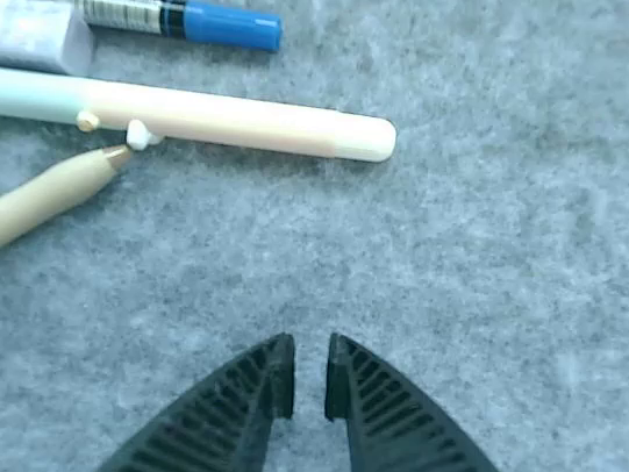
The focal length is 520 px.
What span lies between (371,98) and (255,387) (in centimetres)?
8.4

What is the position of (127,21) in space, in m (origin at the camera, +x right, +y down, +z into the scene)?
(-0.049, -0.057, 0.142)

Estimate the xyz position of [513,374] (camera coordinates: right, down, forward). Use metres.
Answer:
(0.052, 0.036, 0.134)

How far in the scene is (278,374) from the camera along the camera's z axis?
4.39 inches

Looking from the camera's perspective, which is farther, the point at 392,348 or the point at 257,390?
the point at 392,348

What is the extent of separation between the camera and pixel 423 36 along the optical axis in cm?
14.8

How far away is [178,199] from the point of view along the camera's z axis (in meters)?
0.140

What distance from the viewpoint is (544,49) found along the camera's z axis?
0.486 feet

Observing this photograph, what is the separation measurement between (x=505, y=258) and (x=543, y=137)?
0.036 meters

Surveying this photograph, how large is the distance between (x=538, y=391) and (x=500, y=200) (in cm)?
5.1

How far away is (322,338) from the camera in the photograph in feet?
0.443

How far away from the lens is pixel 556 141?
0.473ft

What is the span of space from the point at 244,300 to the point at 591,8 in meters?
0.128

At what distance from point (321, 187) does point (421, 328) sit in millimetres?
46

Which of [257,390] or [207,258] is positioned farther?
[207,258]

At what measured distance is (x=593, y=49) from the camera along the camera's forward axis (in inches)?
5.83

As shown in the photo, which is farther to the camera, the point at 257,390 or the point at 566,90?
the point at 566,90

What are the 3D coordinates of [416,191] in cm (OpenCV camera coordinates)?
(2.8, -1.2, 14.1)

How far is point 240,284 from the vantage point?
137 millimetres

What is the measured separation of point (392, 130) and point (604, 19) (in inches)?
2.85

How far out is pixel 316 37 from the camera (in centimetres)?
14.8
